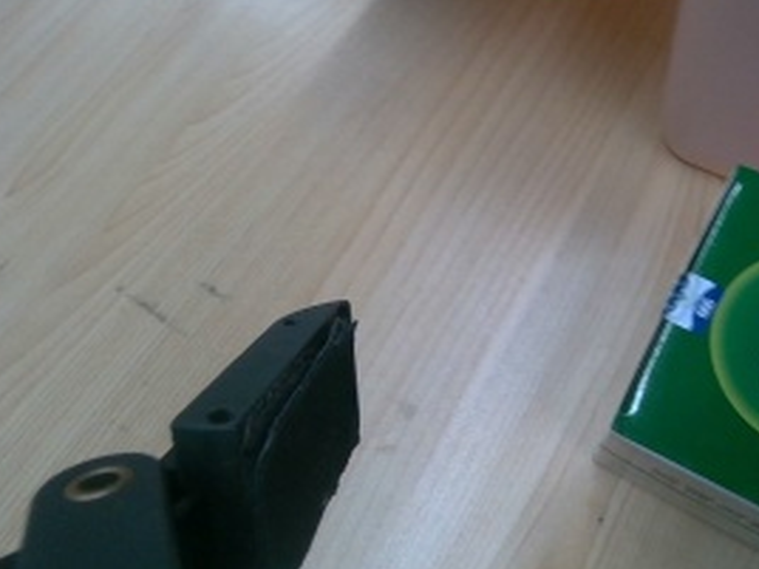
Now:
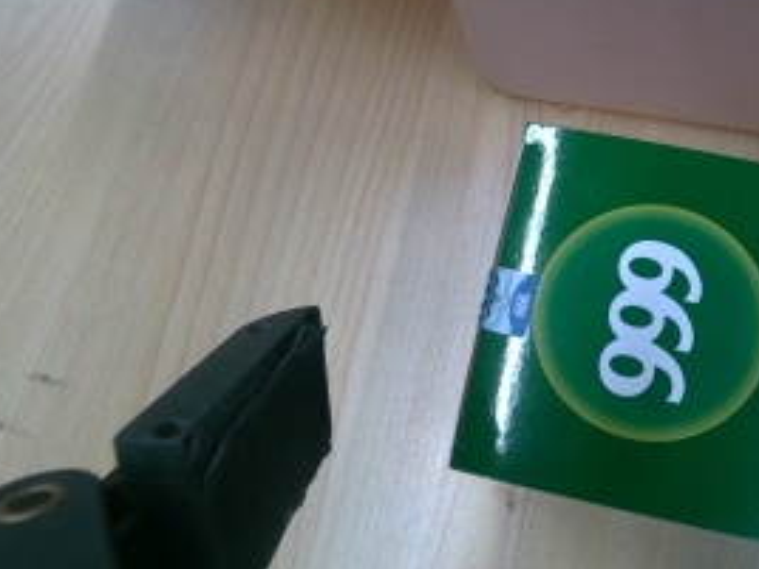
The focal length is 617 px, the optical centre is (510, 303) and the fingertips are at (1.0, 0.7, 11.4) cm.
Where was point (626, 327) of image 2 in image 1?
out of view
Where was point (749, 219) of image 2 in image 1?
out of view
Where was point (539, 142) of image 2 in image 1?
[746, 181]
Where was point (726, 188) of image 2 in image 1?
out of view
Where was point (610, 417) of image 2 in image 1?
out of view
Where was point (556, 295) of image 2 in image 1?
[736, 309]
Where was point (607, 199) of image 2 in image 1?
out of view
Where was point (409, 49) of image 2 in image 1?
[602, 103]
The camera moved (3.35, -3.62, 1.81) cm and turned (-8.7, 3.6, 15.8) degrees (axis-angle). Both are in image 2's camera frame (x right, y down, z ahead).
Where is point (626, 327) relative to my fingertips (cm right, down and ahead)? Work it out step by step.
In image 1: out of view, so can't triangulate
Depth by eye: about 14.1 cm
Right of the camera = (x - centre x) * depth / focal length = (626 - 510) * 14.1 / 617 = 2.7 cm
Down from the camera = (y - centre y) * depth / focal length = (327 - 303) * 14.1 / 617 = 0.5 cm
From the fingertips = (right, down, depth) - fingertips = (2.7, 0.5, 14.1) - (1.0, 0.7, 11.4) = (1.7, -0.2, 2.7) cm
Between the fingers? no
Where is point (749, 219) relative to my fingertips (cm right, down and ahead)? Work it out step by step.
In image 1: out of view, so can't triangulate
Depth by eye: about 14.4 cm
Right of the camera = (x - centre x) * depth / focal length = (749 - 510) * 14.4 / 617 = 5.6 cm
Down from the camera = (y - centre y) * depth / focal length = (219 - 303) * 14.4 / 617 = -2.0 cm
From the fingertips = (right, down, depth) - fingertips = (5.6, -2.0, 14.4) - (1.0, 0.7, 11.4) = (4.6, -2.7, 3.0) cm
Between the fingers? no
